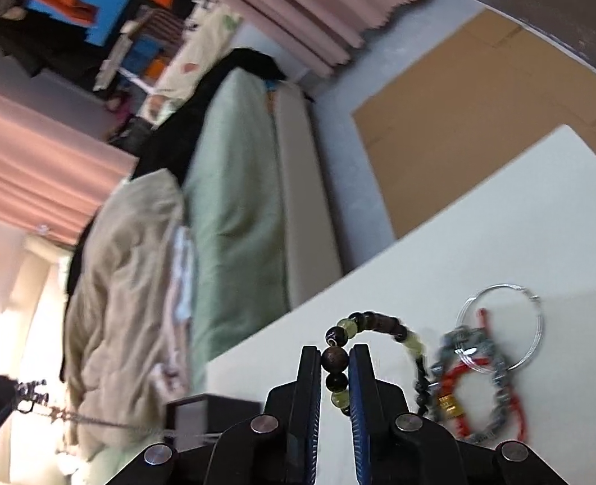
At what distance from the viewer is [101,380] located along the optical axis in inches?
28.22

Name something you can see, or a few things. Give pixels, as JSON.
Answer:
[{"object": "thin silver hoop", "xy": [512, 320]}, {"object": "box", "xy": [200, 413]}, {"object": "grey bead bracelet", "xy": [497, 377]}, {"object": "red cord bracelet", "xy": [458, 391]}]

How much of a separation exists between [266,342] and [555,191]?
27.9 centimetres

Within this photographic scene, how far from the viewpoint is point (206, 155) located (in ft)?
2.790

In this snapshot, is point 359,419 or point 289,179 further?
point 289,179

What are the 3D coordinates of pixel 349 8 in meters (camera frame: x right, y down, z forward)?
(0.194, -1.012, 1.234)

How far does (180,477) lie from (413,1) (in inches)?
66.19

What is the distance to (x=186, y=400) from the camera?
30.2cm

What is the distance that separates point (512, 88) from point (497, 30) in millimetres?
298

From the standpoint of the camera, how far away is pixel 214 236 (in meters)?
0.602

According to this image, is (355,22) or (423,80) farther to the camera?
(355,22)

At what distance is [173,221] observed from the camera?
691 mm

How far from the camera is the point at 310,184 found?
95.4cm

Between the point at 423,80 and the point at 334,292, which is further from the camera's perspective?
the point at 423,80

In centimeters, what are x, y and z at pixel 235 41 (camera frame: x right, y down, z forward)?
(-30.8, -92.8, 139.6)

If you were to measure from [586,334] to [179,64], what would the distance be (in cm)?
178.5

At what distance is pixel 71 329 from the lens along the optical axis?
0.822 metres

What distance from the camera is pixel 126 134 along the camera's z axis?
186.8 centimetres
